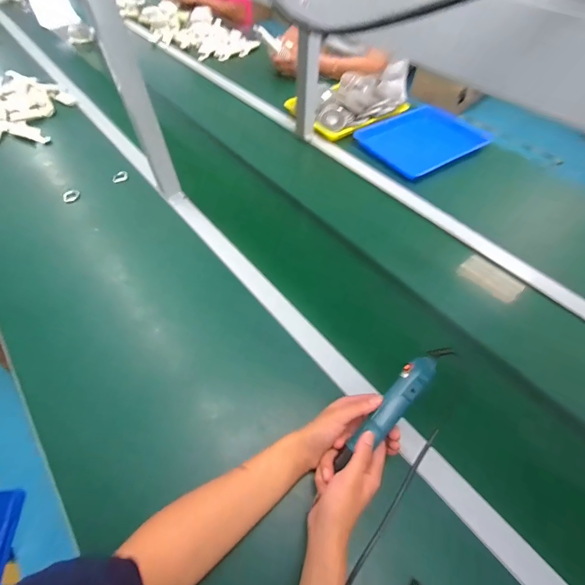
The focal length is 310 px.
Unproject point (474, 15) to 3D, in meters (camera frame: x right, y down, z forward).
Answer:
(0.095, -0.144, 0.162)

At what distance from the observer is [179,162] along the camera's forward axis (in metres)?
0.95

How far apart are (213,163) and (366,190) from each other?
466 millimetres

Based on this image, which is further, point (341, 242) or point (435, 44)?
point (341, 242)

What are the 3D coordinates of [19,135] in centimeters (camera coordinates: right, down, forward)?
(-79.5, -45.7, 90.7)

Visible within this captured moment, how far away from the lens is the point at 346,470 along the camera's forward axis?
372 millimetres

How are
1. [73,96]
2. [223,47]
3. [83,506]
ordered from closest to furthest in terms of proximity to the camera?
[83,506] < [73,96] < [223,47]

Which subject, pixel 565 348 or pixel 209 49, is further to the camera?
pixel 209 49

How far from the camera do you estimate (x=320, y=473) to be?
398 millimetres

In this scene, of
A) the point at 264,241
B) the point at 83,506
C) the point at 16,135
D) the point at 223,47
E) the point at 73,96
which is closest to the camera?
the point at 83,506

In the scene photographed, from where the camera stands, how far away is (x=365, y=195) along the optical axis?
0.97 m

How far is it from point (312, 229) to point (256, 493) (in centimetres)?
51.9

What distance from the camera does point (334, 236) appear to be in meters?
0.69

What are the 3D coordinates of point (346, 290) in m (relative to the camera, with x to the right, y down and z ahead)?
(0.117, -0.005, 0.675)

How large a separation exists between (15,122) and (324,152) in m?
0.93

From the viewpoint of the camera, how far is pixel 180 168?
3.107 feet

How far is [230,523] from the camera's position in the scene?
369 millimetres

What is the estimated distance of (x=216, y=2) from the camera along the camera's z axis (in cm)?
166.0

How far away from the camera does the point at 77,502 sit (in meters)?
0.59

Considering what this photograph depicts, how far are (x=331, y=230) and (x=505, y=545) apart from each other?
581mm

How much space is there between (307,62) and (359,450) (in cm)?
84.9

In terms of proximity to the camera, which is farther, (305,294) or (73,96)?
(73,96)

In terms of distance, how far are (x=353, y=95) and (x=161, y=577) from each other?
44.50 inches
